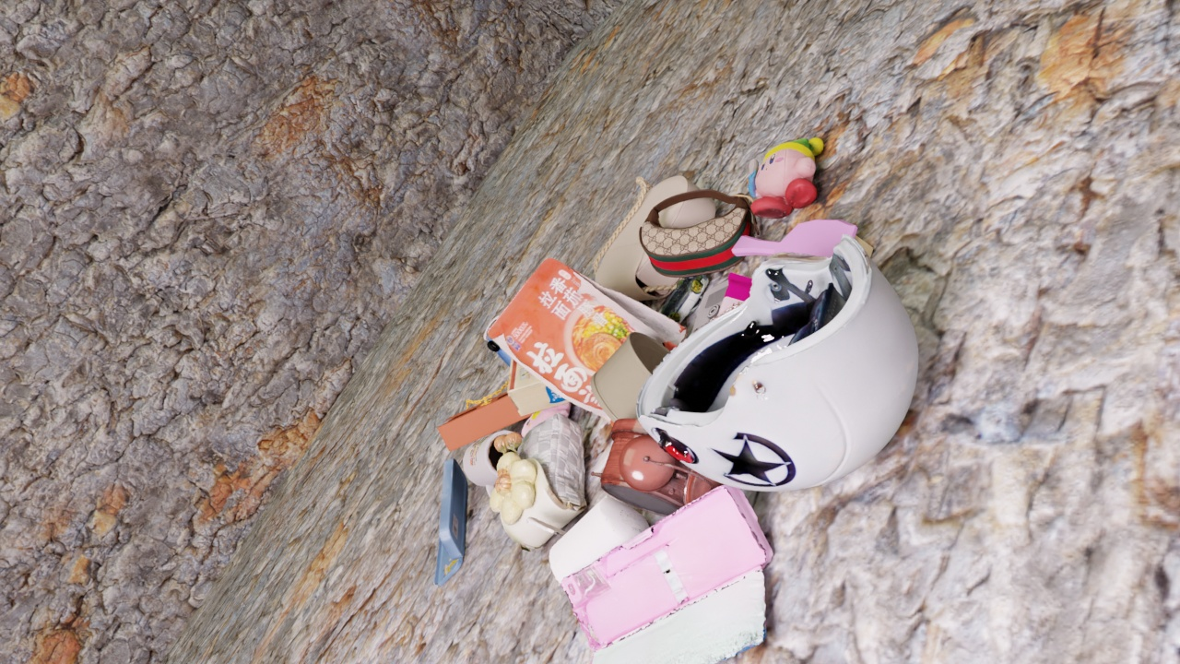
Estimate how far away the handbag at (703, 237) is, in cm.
119.7
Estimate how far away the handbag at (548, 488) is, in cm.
112.3
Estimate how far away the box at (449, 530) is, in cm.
136.3
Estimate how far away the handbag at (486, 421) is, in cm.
139.9
